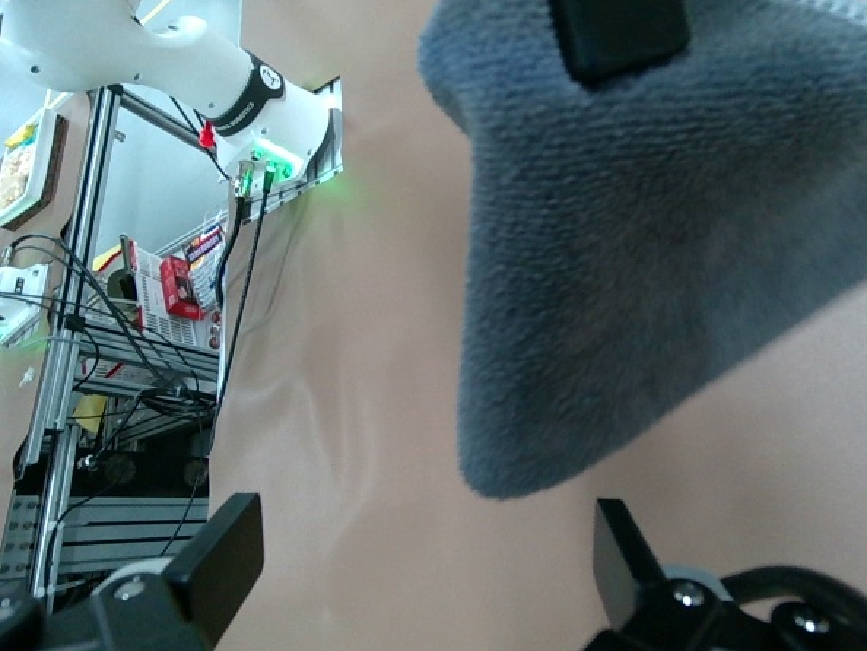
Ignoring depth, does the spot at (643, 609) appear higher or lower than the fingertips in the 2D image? lower
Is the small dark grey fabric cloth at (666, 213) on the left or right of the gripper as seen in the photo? right
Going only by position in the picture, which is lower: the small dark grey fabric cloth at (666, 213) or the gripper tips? the gripper tips
